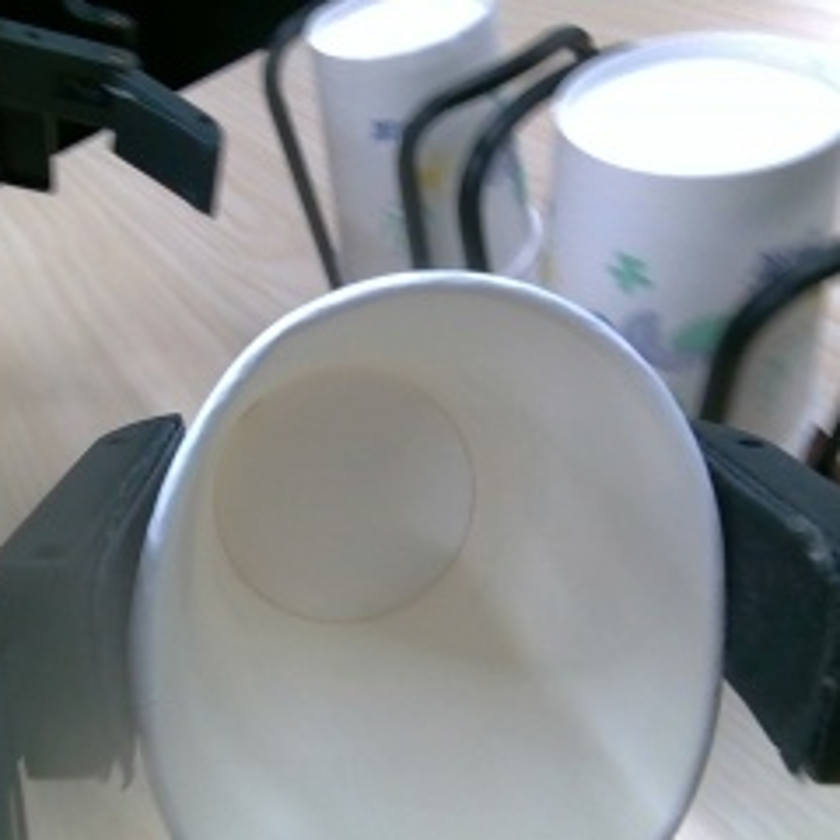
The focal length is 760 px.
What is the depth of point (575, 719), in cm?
9.1
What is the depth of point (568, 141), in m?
0.143
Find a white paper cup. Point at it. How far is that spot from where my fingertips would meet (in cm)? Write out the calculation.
Where the fingertips would meet: pixel (415, 463), depth: about 11.2 cm
White paper cup: pixel (425, 645), depth: about 11.4 cm
Forward = object depth - fingertip depth = 11.4 - 11.2 = 0.2 cm
Right of the fingertips: about 0.2 cm
Down from the fingertips: about 2.8 cm
Distance = sqrt(forward^2 + right^2 + down^2) = sqrt(0.2^2 + 0.2^2 + 2.8^2) = 2.8 cm
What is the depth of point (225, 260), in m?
0.388
